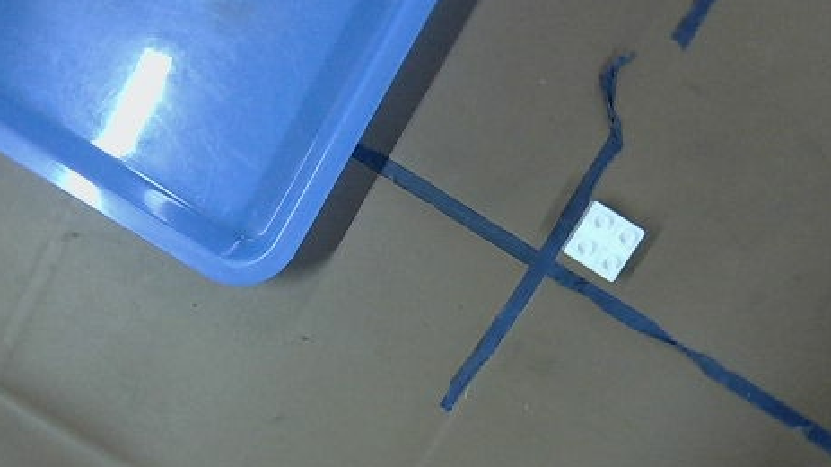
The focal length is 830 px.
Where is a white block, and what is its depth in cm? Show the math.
Location: (605, 241)
Edges: (577, 225), (629, 256)
Apparent span = sqrt((629 - 577)^2 + (256 - 225)^2) = 61 px
True span ≈ 3.3 cm
Depth = focal length * true span / apparent span = 830 * 3.3 / 61 = 44.9 cm
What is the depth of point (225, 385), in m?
0.504
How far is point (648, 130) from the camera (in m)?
0.455
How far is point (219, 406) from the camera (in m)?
0.507
